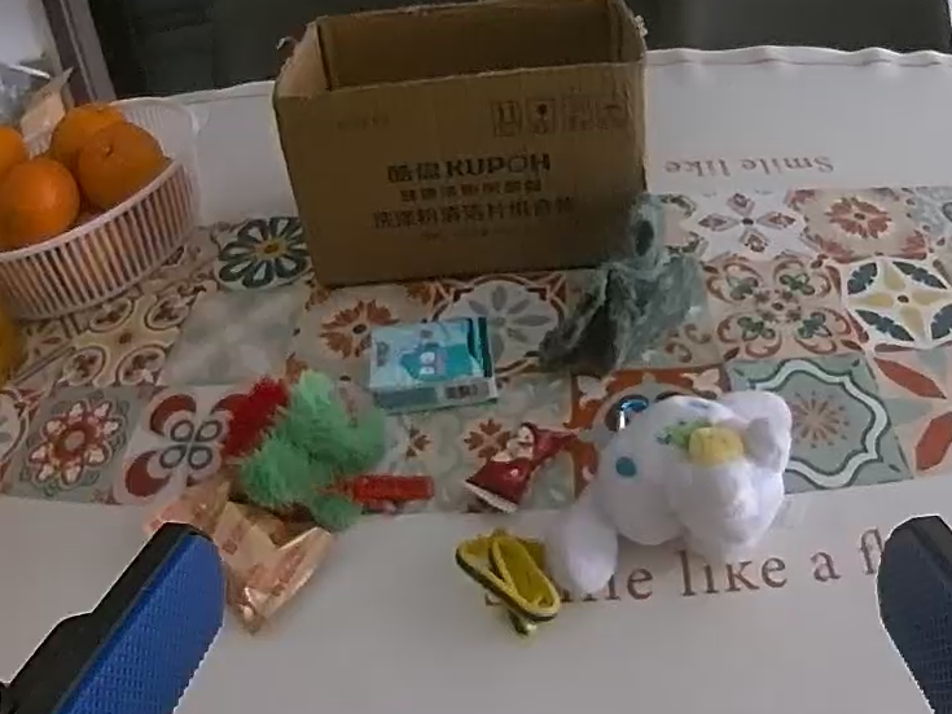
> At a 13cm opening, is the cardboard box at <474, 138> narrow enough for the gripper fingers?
No.
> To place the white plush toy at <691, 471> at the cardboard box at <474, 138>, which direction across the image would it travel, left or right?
Left.
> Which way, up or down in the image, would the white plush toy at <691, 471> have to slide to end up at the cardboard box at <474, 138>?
Up.
